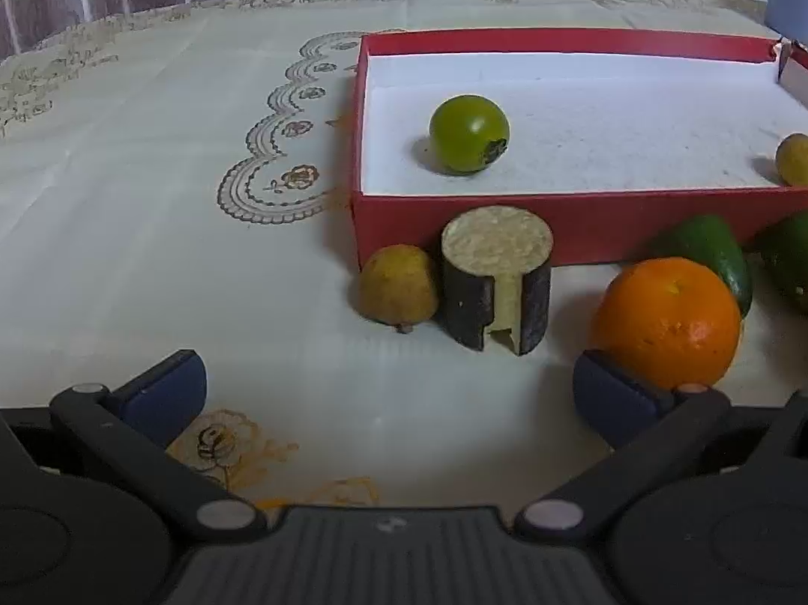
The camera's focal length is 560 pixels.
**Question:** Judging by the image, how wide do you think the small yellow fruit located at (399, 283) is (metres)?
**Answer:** About 0.026 metres, judging by the image.

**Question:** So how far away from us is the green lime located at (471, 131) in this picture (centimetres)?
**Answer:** About 23.9 centimetres.

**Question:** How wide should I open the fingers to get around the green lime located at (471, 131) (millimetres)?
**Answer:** Looks like 35 millimetres.

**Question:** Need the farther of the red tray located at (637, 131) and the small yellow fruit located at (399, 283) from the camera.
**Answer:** The red tray is deeper.

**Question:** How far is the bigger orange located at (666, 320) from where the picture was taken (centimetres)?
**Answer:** Maybe 13.8 centimetres.

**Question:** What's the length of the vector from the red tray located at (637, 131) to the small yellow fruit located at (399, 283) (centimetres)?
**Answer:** About 18.8 centimetres.

